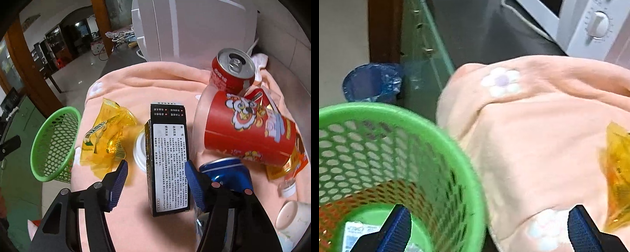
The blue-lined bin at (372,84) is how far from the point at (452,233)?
The distance of the point at (452,233) from the blue-lined bin at (372,84) is about 0.968 m.
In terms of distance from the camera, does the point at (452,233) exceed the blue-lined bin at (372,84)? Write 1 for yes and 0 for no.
0
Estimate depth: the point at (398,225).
In this image, the depth of the point at (398,225) is roughly 0.099 m.
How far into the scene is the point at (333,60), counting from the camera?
The estimated depth of the point at (333,60) from the camera is 1.449 m.
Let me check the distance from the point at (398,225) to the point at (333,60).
The actual distance between the point at (398,225) and the point at (333,60) is close to 1.654 m.
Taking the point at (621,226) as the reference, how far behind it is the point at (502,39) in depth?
Compared with the point at (621,226), the point at (502,39) is farther from the lens by 0.203 m.
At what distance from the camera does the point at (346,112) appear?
The distance from the camera to the point at (346,112) is 0.305 m.
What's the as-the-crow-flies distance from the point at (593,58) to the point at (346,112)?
A string stretched from the point at (593,58) to the point at (346,112) would measure 0.344 m.
